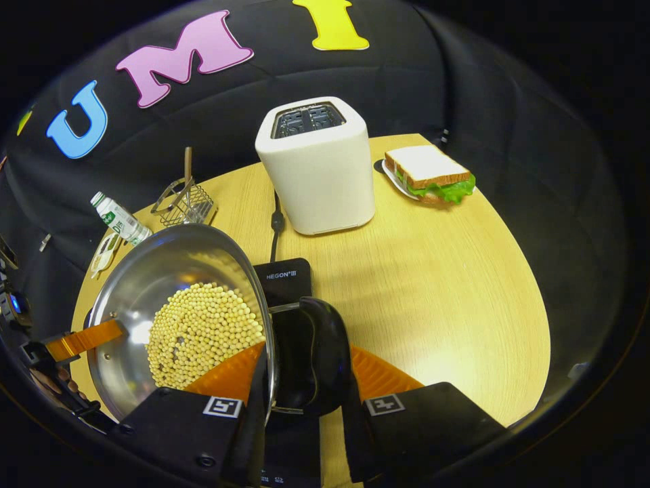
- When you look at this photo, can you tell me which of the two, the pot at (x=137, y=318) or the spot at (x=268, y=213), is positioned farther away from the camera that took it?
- That would be the spot at (x=268, y=213).
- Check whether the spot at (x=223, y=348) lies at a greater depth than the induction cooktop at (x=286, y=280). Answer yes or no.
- No.
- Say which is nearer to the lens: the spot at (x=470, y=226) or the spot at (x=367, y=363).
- the spot at (x=367, y=363)
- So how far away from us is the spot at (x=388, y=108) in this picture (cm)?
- Its depth is about 53.8 cm.
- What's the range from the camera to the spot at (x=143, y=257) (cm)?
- Depth: 20.0 cm.
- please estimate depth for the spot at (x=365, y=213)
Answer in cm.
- That's 28.6 cm.
